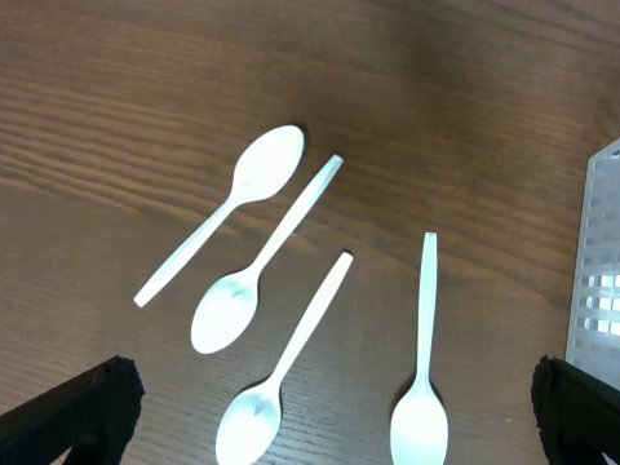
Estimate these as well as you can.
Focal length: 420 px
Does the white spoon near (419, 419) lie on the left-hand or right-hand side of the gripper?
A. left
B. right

B

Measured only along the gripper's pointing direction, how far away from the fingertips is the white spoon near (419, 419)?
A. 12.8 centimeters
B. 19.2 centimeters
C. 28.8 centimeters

A

